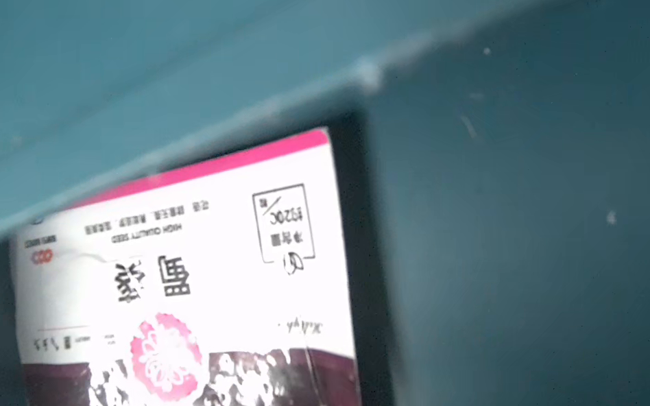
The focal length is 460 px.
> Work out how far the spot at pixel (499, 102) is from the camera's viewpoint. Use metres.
Depth: 0.082 metres.
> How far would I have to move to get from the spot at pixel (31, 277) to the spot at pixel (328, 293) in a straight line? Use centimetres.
They're about 9.1 centimetres apart.
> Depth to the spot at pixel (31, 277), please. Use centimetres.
I'd say 12.6 centimetres.
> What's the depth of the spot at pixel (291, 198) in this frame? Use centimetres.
Close to 9.7 centimetres.
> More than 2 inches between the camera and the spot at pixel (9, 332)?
yes
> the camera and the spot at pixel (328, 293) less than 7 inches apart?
yes
